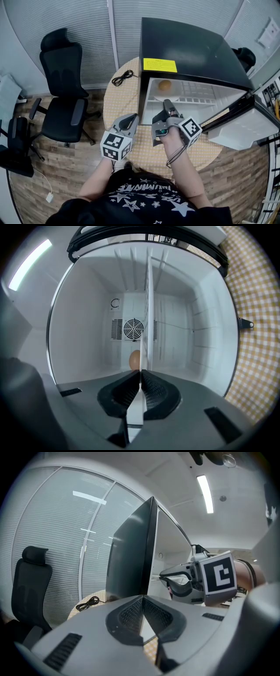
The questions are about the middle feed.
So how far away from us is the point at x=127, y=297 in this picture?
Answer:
Close to 27.1 centimeters.
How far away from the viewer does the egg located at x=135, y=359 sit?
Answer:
The camera is 15.5 centimeters from the egg located at x=135, y=359.
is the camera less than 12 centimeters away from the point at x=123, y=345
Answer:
no
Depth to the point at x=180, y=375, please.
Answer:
Roughly 21.4 centimeters from the viewpoint.
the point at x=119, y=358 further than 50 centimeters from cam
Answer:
no
